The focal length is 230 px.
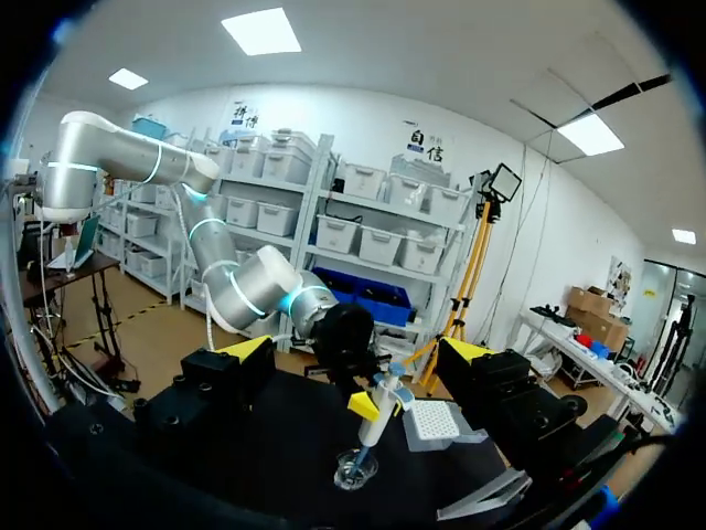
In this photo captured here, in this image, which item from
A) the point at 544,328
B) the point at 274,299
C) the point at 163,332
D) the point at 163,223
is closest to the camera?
the point at 274,299

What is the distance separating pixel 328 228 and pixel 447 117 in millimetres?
1730

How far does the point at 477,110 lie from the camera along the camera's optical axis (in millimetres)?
1769

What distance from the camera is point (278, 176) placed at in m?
1.639

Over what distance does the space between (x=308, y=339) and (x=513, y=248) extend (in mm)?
2460

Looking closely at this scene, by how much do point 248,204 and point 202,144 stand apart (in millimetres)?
882

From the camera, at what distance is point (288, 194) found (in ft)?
6.841

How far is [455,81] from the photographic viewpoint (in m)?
1.438

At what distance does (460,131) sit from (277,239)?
205.5 cm

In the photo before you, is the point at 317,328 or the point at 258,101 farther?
the point at 258,101

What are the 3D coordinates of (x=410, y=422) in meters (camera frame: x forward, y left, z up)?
(0.439, -0.125, -0.386)

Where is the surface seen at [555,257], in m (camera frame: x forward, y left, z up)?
(2.118, -2.455, 0.006)

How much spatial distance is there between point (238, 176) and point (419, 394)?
234.3cm

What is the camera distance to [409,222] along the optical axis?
199.6 cm

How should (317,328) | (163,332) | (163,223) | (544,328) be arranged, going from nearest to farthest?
1. (317,328)
2. (163,332)
3. (544,328)
4. (163,223)

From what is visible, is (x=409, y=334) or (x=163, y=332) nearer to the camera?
(x=163, y=332)

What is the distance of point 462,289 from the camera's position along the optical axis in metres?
1.503

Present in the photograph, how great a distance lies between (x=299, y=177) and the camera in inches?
70.92

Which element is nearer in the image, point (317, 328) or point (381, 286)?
point (317, 328)

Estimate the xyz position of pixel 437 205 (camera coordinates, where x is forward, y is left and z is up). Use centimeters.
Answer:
(159.4, -57.8, 38.0)

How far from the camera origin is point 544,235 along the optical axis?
6.859ft

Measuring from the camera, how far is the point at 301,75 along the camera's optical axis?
1.846 metres

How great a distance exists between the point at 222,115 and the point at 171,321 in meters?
2.350
